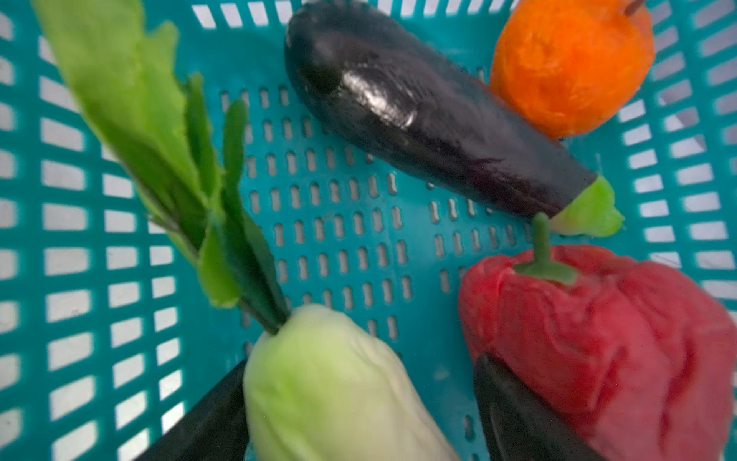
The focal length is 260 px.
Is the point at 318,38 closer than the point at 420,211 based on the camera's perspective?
Yes

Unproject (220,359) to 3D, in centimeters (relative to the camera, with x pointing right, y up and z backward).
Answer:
(-5.9, -5.2, -10.6)

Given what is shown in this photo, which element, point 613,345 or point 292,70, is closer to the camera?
point 613,345

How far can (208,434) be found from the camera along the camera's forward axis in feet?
0.217

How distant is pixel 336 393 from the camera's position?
6.8 centimetres

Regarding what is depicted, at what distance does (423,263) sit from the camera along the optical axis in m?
0.120

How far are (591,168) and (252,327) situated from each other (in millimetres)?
175

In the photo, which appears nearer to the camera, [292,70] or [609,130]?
[292,70]

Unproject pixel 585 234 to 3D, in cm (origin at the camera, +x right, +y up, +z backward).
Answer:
(10.4, -0.5, -12.1)

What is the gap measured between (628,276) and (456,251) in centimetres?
5.9

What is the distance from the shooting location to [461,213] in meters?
0.124

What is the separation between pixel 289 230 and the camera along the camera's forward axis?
0.116 m

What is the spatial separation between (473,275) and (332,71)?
8.7 centimetres

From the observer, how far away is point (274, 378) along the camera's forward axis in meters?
0.068

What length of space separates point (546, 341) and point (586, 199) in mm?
62

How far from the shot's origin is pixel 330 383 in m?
0.068

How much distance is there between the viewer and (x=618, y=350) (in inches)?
2.41
